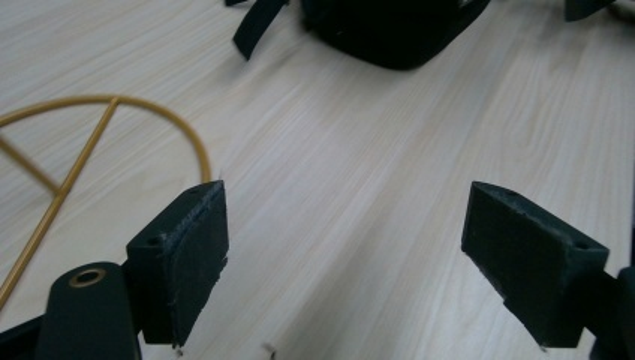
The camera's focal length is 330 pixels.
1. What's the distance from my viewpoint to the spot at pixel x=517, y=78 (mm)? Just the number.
264
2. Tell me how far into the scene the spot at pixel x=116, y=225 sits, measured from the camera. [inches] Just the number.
6.7
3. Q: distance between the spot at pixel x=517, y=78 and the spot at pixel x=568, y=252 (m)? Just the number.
0.250
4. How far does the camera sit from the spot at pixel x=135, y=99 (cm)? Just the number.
21.7
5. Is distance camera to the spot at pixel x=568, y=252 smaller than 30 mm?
No.
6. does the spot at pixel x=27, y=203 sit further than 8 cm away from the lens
Yes.
